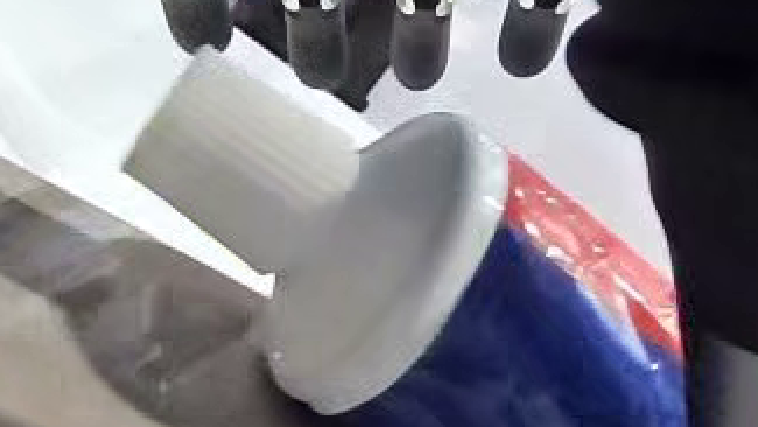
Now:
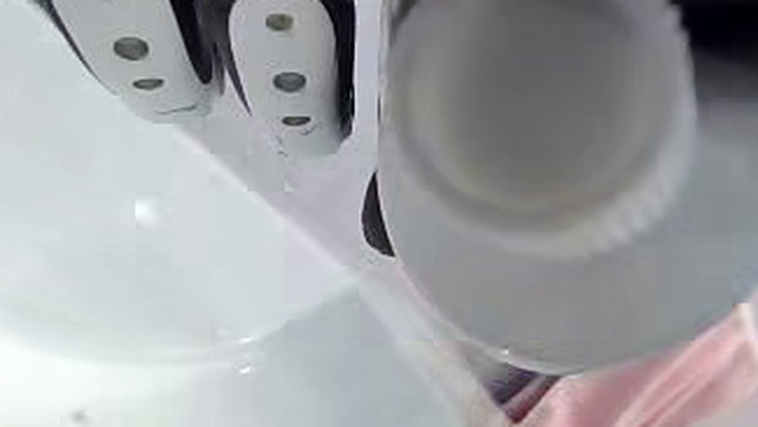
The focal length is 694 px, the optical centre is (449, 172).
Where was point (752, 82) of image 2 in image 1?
moved
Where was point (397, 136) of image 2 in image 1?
moved
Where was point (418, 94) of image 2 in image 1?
moved
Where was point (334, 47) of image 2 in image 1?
on the gripper
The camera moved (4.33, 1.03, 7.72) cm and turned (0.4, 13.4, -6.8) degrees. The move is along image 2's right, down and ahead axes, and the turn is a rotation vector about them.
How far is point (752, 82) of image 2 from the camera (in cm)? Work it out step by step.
In image 1: it moved, so can't triangulate
Depth by eye ~ 6.7 cm
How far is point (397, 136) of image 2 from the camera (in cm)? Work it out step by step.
In image 1: it moved, so can't triangulate
Depth by eye ~ 7.2 cm
